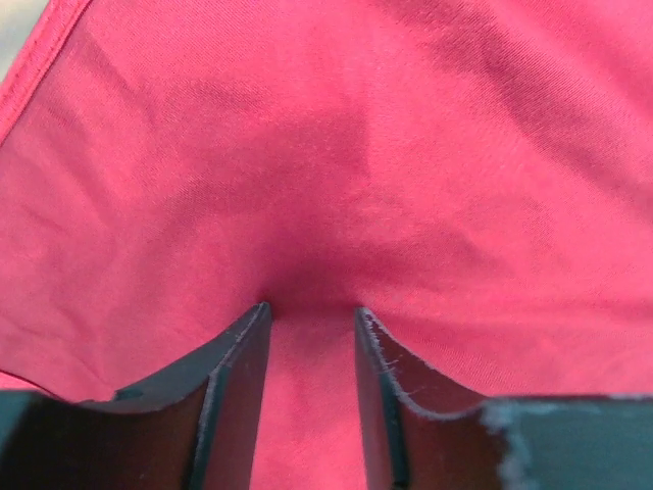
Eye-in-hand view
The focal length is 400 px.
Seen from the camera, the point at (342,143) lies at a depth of 12.6 cm.
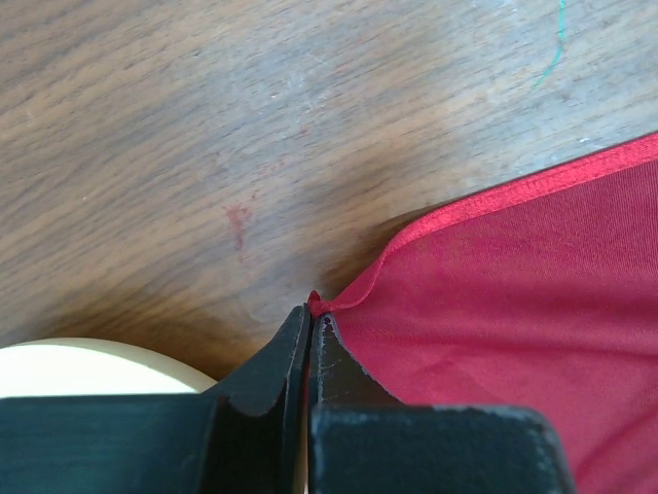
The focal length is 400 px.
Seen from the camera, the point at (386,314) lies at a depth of 15.7 cm.
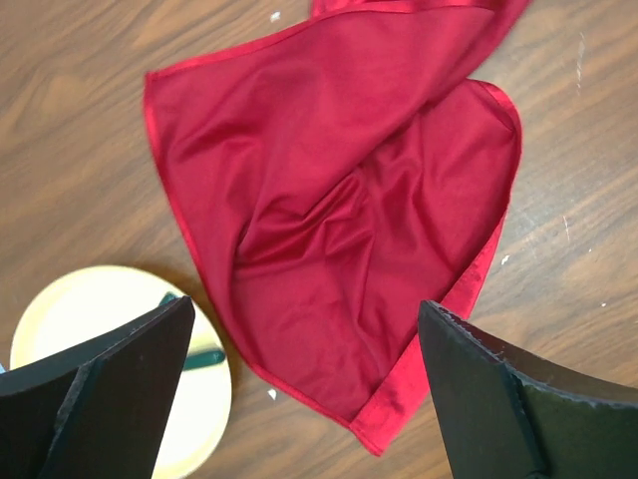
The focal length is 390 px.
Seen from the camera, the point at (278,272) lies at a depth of 33.5 cm.
